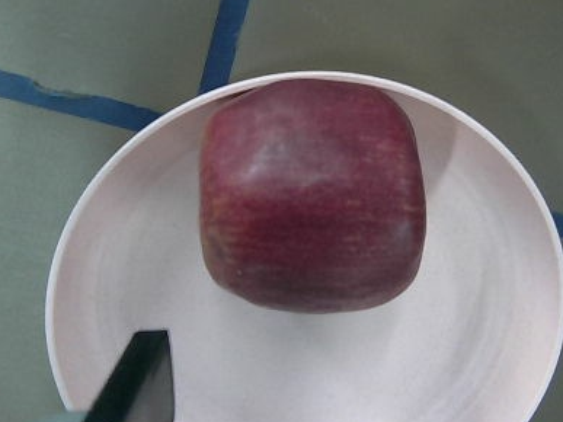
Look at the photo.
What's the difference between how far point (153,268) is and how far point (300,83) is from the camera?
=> 6.3 cm
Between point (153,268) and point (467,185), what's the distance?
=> 12.7 cm
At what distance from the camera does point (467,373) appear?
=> 29.2 cm
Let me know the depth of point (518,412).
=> 28.0 cm
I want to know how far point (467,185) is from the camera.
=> 25.8 cm
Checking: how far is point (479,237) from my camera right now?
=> 27.0 cm
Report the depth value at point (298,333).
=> 28.7 cm
